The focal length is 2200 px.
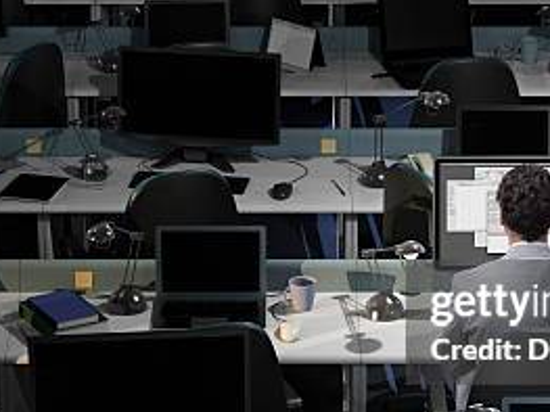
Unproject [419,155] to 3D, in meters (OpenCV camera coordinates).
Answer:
(0.54, -0.19, 8.29)

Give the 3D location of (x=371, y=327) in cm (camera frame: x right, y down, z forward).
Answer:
(31, 39, 701)

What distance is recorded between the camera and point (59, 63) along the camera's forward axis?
9.12 metres

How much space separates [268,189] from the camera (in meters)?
8.20

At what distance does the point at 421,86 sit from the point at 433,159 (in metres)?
1.04

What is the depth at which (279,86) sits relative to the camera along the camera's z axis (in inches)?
325

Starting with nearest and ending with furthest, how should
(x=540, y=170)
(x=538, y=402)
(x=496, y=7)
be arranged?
1. (x=538, y=402)
2. (x=540, y=170)
3. (x=496, y=7)

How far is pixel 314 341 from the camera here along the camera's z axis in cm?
690

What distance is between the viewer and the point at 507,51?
31.6 ft

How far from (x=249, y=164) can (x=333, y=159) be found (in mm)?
324

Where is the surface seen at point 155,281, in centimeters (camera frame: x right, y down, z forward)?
(-38, 24, 701)

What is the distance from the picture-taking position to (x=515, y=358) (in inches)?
263

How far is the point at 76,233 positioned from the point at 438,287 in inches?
72.6

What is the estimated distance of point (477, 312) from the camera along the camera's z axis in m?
6.80

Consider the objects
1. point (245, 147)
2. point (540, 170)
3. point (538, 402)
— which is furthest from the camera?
point (245, 147)

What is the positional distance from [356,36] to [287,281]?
8.79 feet

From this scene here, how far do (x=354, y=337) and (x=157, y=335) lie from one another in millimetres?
1145

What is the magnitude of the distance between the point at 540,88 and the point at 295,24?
3.53 ft

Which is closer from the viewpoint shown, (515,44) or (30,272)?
(30,272)

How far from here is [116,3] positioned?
10543 mm

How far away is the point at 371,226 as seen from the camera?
8670mm

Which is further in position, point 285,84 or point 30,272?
point 285,84

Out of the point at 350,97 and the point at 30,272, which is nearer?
the point at 30,272
